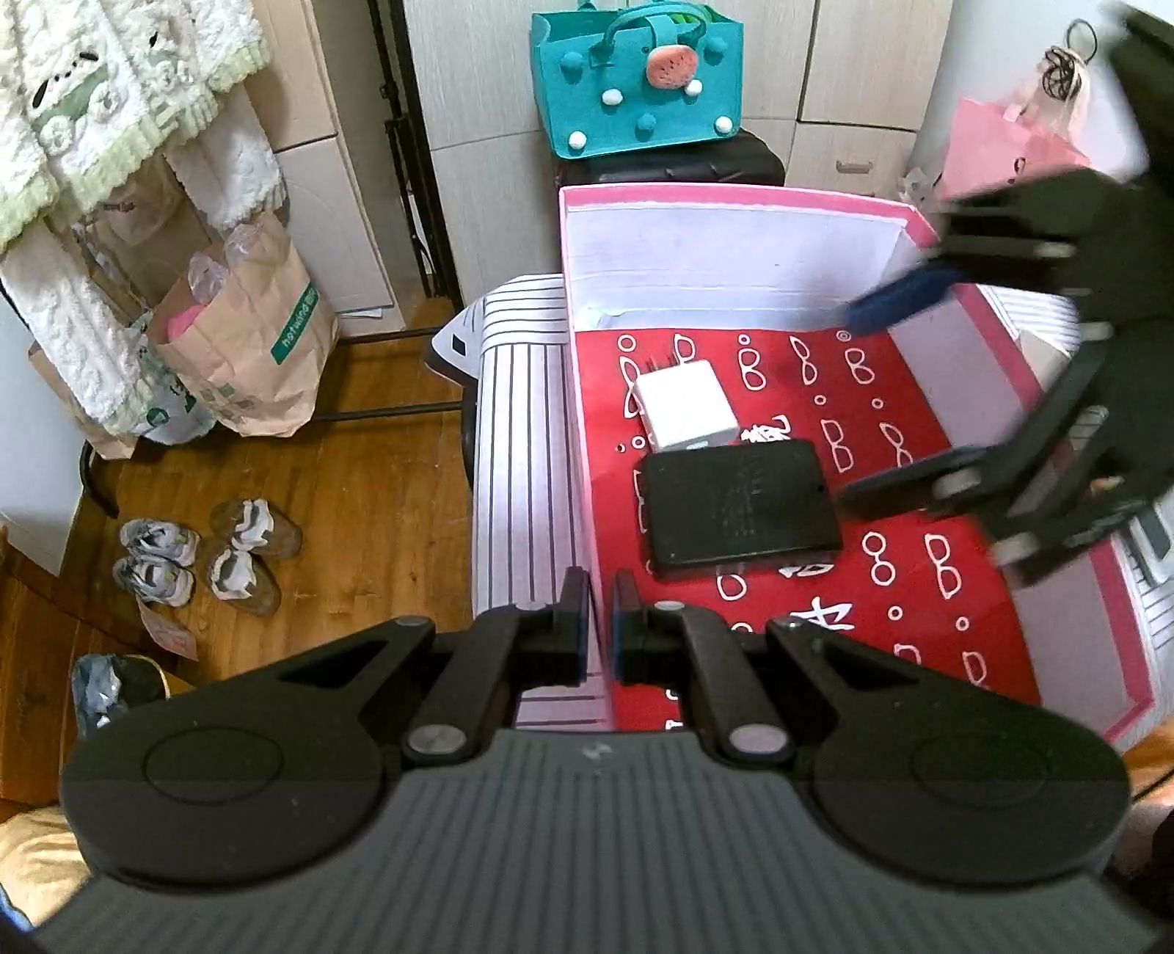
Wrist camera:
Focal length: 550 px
(1) Would you mind estimating how wide the white charger is? Give it in meters.
Solution: About 0.046 m.
